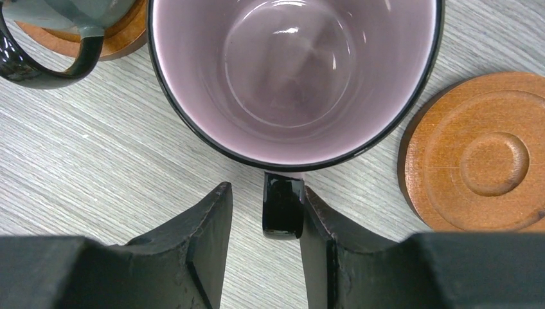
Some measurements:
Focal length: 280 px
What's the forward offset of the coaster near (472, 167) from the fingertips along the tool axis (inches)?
Moving straight along its axis, the tool tip reaches the level of the coaster near (472, 167) after 1.0 in.
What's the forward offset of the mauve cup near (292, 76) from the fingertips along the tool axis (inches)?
Moving straight along its axis, the tool tip reaches the level of the mauve cup near (292, 76) after 2.4 in.
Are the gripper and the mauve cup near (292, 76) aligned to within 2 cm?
no
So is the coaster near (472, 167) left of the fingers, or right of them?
The side of the gripper that the coaster near (472, 167) is on is the right.
